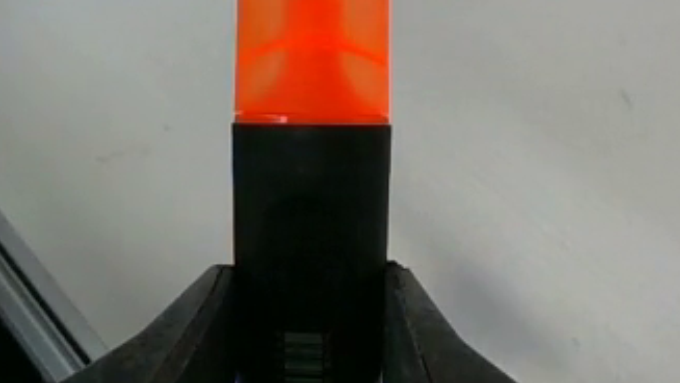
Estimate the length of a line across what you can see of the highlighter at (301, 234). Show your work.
Physical size ≈ 2.6 cm
Opposite edges: (233, 234), (385, 234)
Size in pixels = 385 - 233 = 152 px
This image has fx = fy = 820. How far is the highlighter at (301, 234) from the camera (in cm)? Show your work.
Depth = focal length × physical size / size in pixels = 820 × 2.6 / 152 = 14.0 cm
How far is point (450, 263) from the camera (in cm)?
34.1
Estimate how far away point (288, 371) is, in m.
0.139
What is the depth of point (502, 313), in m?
0.327
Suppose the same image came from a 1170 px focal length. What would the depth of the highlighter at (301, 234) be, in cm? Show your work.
Depth = focal length × physical size / size in pixels = 1170 × 2.6 / 152 = 20.0 cm
